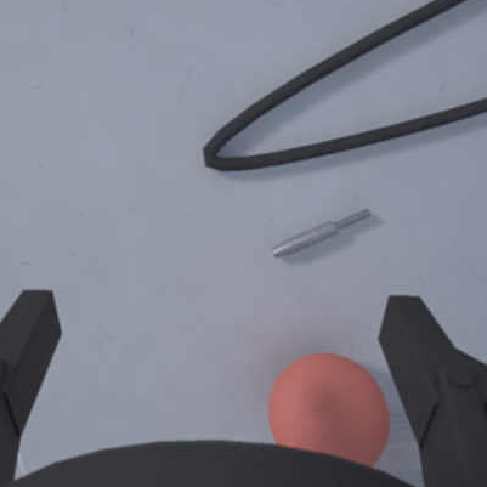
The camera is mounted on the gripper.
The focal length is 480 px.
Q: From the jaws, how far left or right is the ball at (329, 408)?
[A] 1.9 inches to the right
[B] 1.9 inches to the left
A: A
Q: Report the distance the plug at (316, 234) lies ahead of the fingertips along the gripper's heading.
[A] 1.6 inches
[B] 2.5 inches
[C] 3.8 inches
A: C
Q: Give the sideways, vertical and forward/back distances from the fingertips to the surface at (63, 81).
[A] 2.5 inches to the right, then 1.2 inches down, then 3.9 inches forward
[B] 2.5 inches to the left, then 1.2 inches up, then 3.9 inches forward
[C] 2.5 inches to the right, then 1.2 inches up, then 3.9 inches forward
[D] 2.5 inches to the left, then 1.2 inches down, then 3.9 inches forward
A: B
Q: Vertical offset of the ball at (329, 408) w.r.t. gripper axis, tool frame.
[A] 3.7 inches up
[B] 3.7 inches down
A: B
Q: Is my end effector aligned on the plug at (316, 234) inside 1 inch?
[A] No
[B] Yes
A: A
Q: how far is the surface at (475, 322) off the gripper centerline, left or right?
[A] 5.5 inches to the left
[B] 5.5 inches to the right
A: B
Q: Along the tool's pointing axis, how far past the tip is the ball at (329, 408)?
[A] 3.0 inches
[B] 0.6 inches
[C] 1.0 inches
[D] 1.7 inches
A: D
